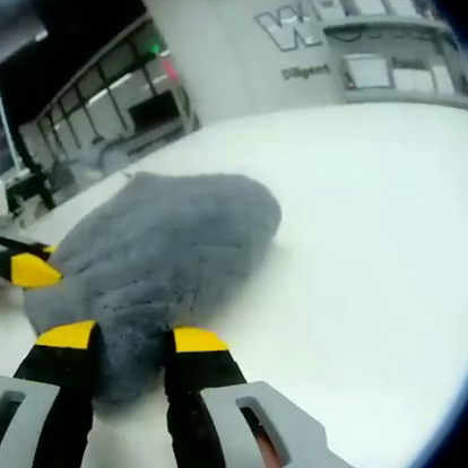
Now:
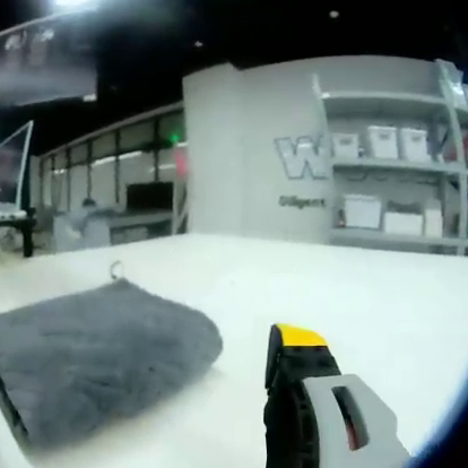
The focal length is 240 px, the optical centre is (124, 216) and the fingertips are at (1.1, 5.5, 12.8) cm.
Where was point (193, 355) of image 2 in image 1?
[249, 225]
